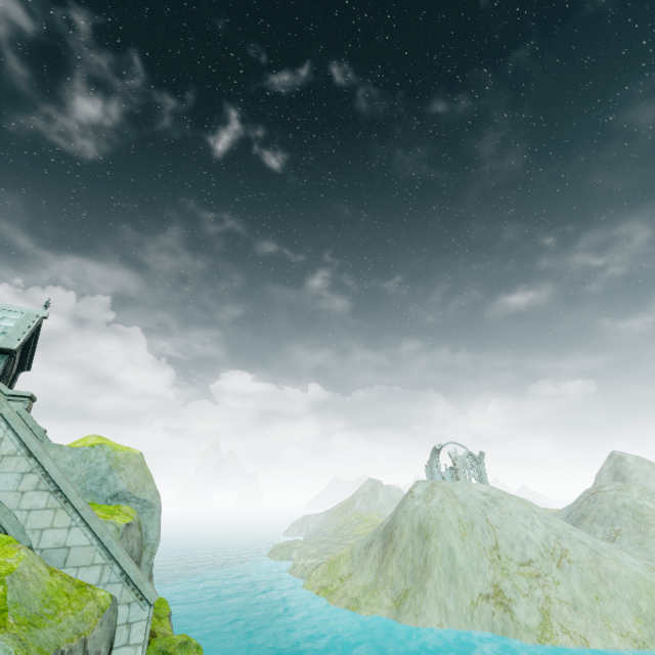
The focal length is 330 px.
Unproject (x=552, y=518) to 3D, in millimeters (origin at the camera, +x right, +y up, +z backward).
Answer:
(16923, -14379, -24672)

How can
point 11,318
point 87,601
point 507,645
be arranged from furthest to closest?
point 507,645, point 11,318, point 87,601

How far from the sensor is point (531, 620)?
771 inches

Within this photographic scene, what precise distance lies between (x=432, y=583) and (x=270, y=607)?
66.5ft

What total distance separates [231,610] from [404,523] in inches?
846

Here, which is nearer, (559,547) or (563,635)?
(563,635)

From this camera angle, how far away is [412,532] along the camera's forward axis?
26.0 metres

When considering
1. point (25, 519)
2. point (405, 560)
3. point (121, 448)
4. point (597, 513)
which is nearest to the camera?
point (25, 519)

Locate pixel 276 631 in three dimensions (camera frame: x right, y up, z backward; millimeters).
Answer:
(-4172, -25073, -26969)

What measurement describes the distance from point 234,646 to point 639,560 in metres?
29.3

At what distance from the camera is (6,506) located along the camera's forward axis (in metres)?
7.20

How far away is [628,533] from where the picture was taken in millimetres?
25172

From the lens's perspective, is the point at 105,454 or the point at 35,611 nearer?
the point at 35,611

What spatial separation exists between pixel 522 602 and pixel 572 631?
2543 mm

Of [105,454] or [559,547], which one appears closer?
[105,454]

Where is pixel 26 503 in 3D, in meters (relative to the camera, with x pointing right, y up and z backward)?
(-6.77, -3.94, -7.35)

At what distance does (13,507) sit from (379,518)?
7118 centimetres

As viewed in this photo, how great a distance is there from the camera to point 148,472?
1280cm

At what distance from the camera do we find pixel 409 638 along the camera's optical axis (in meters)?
21.0

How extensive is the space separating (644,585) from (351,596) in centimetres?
1931

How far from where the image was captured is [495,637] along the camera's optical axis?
19812mm

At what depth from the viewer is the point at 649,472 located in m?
60.0

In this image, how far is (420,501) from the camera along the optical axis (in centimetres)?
2777
